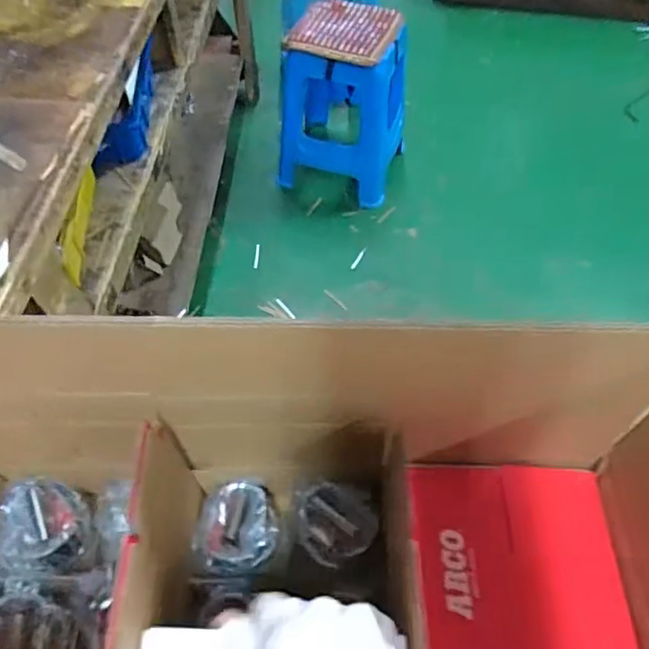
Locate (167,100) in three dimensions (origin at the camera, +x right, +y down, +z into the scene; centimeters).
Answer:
(-31.9, -45.4, 118.8)

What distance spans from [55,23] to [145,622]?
3.126 ft

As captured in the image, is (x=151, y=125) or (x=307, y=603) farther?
(x=151, y=125)

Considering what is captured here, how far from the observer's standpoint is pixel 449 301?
5.863ft

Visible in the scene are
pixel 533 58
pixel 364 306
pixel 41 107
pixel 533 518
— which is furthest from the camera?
pixel 533 58

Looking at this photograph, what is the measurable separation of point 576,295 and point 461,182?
1.640ft

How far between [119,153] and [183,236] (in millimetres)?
425

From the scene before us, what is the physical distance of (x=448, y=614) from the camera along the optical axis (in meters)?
0.451

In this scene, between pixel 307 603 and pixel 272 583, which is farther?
pixel 272 583

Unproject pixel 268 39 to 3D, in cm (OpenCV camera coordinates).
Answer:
(-20.4, -103.0, 212.2)

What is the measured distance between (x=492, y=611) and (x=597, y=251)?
5.030ft

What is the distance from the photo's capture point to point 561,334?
0.364 metres

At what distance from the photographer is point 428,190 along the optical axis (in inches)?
72.98

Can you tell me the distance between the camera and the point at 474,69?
2306mm

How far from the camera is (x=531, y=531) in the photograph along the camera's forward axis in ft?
1.604

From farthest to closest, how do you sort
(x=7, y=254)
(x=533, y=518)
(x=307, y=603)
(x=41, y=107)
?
(x=41, y=107) > (x=7, y=254) > (x=533, y=518) > (x=307, y=603)

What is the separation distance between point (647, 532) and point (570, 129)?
1992 mm

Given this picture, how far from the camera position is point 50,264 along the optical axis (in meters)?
0.724

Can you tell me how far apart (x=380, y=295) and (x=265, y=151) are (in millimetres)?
646

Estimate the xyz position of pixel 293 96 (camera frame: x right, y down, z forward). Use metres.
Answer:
(-0.087, -0.633, 1.632)

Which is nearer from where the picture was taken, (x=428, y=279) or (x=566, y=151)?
(x=428, y=279)

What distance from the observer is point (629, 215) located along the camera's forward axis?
5.857 feet

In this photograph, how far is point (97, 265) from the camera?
934 mm
